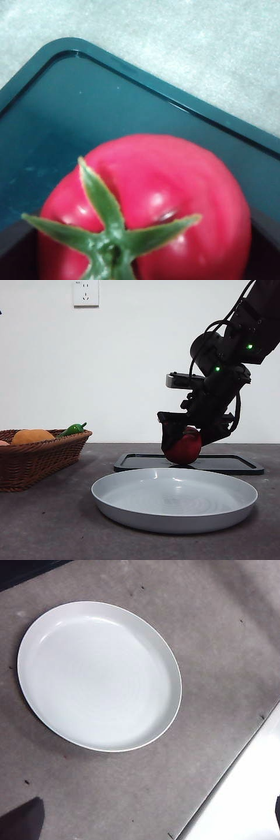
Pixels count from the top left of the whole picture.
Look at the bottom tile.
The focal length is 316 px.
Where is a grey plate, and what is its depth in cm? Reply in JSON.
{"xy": [100, 675], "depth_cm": 37.3}
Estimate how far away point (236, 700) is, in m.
0.451
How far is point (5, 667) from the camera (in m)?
0.335
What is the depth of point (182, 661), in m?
0.434
